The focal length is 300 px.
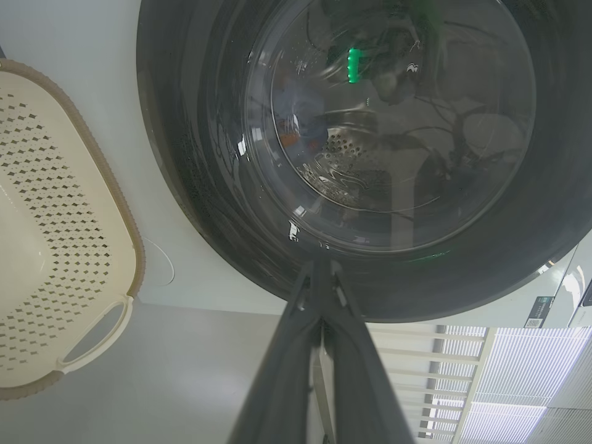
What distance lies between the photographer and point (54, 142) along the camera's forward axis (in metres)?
0.366

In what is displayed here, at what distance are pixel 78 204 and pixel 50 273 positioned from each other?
115mm

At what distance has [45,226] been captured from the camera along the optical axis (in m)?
0.430

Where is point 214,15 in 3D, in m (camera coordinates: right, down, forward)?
(-0.071, -0.180, 0.263)

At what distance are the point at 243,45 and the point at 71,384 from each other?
539 mm

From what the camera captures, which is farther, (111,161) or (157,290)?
(157,290)

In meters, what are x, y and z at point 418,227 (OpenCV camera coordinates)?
(0.147, 0.007, 0.351)

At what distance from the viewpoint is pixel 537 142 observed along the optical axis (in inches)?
10.10

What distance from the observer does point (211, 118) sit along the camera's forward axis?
31.8 centimetres

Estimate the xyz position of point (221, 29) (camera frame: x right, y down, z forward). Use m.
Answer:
(-0.067, -0.172, 0.271)

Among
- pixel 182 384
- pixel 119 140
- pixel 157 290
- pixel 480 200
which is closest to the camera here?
pixel 480 200

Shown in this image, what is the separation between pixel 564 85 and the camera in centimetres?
22.1

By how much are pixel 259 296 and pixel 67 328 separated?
0.788 ft

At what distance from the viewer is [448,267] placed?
33.8cm

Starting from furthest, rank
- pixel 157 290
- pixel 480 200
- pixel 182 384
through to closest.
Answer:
1. pixel 182 384
2. pixel 157 290
3. pixel 480 200

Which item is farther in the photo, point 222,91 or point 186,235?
point 186,235

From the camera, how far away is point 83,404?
498mm

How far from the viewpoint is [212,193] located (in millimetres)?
360

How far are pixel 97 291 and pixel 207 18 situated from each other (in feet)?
1.185

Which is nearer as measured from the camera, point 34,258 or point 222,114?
point 222,114

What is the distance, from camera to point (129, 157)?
0.404 metres

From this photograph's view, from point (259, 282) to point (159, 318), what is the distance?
369 millimetres

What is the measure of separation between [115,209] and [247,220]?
0.582 feet
